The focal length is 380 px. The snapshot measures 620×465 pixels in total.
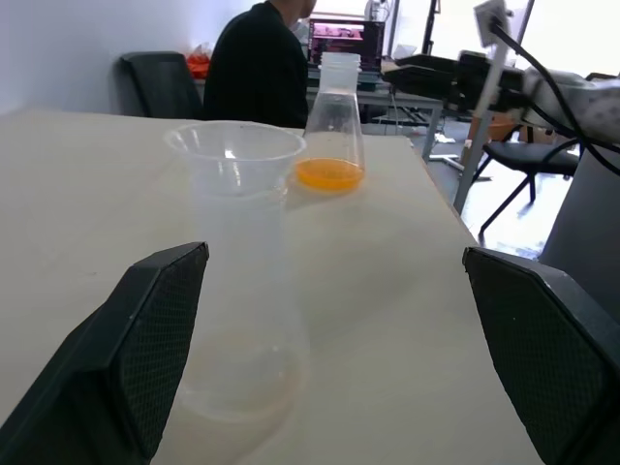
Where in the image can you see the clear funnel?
(236, 156)

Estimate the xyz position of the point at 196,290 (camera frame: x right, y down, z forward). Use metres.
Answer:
(-0.027, 0.013, 0.090)

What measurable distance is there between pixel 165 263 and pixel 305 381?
0.576ft

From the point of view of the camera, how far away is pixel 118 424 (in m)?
0.061

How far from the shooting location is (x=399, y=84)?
41.5 centimetres

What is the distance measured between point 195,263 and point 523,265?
0.072 metres

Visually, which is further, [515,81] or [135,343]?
[515,81]

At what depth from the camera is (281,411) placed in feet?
0.692

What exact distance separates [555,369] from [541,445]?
0.60 inches

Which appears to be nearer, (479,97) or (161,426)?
(161,426)

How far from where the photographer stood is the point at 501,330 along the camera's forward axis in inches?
3.22

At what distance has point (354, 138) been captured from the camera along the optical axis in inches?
17.93

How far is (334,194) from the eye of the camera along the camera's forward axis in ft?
1.554

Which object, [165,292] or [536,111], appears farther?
[536,111]

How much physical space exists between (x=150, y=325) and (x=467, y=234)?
0.393 meters

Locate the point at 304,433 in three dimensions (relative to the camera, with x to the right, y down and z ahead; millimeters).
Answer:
(-3, 105, 201)

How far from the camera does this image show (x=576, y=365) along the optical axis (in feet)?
0.200

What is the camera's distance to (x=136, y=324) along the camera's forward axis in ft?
0.203
